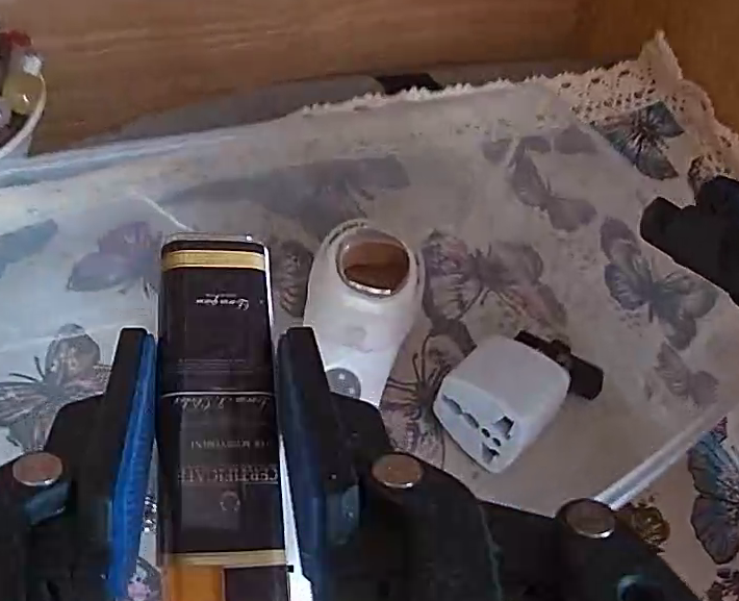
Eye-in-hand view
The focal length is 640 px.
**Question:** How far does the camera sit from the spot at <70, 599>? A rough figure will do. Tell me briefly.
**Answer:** The spot at <70, 599> lies at roughly 3 inches from the camera.

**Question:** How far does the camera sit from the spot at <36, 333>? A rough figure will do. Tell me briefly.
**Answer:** The spot at <36, 333> lies at roughly 8 inches from the camera.

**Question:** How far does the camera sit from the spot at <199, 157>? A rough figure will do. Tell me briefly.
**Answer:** The spot at <199, 157> lies at roughly 11 inches from the camera.

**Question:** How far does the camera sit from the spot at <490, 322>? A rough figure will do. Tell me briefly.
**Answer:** The spot at <490, 322> lies at roughly 11 inches from the camera.

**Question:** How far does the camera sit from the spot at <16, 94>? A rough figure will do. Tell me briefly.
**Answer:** The spot at <16, 94> lies at roughly 9 inches from the camera.

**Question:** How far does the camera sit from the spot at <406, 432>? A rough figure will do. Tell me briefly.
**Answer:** The spot at <406, 432> lies at roughly 9 inches from the camera.

